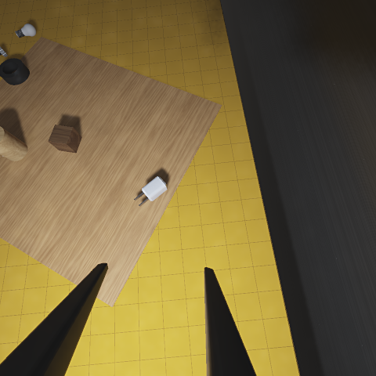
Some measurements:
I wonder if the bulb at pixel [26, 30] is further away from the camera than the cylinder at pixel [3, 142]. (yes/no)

yes

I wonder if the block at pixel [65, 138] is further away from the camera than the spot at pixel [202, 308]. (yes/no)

yes

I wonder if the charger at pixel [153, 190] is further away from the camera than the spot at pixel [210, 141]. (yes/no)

no

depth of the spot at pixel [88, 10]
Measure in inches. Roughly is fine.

The spot at pixel [88, 10] sits about 21 in away.

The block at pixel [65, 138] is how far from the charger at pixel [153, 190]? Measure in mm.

approx 175 mm

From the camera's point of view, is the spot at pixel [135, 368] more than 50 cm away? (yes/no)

no

